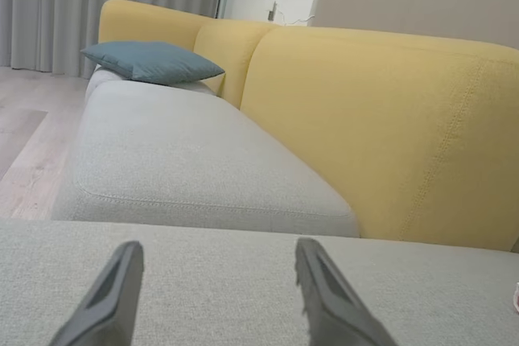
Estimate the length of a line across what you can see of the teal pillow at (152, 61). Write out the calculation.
Physical span ≈ 61.5 cm
Opposite edges: (85, 56), (221, 68)
Apparent span = √((221 − 85)² + (68 − 56)²) = 137 px
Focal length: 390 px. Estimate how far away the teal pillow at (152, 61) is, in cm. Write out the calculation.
Distance from the camera = focal length × physical span ÷ apparent span = 390 × 61.5 ÷ 137 = 175.1 cm
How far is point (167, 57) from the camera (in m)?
1.703
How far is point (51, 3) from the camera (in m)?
3.163
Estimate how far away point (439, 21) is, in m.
1.066
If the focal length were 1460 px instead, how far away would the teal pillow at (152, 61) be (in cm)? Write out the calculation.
Distance from the camera = focal length × physical span ÷ apparent span = 1460 × 61.5 ÷ 137 = 655.4 cm
